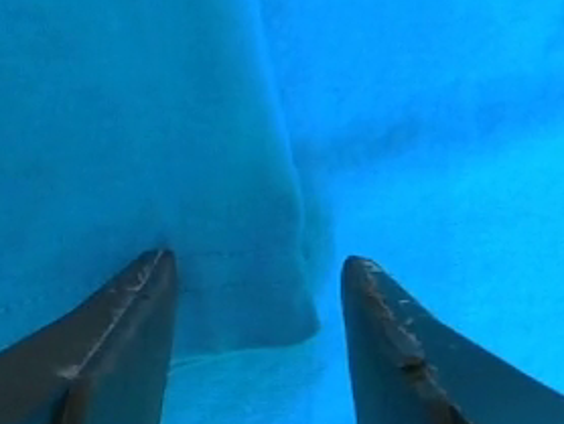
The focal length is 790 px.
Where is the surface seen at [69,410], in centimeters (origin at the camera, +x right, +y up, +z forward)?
(-2.0, -1.9, 7.7)

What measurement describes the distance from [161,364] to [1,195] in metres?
0.042

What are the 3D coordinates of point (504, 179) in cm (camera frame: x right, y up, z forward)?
(4.8, 0.7, 17.2)

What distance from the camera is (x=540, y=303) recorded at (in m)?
0.181

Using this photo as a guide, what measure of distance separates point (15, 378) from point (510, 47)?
0.404ft

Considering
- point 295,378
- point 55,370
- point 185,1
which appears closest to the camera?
point 55,370

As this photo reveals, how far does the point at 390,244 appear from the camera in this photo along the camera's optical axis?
167mm

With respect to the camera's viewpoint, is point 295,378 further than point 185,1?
Yes

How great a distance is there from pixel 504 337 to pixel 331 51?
76 mm

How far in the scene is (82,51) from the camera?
0.140 m

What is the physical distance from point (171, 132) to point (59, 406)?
0.079 metres

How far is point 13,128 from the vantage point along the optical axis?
5.51 inches

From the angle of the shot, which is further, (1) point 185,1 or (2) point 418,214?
(2) point 418,214

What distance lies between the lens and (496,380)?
0.088 meters

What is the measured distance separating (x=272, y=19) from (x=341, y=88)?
20 mm

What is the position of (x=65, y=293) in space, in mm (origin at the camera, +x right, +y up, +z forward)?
(-41, -15, 149)

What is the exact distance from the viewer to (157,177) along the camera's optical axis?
149 mm

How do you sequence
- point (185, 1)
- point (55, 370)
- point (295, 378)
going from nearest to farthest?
1. point (55, 370)
2. point (185, 1)
3. point (295, 378)

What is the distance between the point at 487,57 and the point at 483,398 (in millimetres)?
100

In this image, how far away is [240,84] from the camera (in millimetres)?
148

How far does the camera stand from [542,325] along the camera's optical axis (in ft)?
0.599

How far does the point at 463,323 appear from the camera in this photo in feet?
0.578
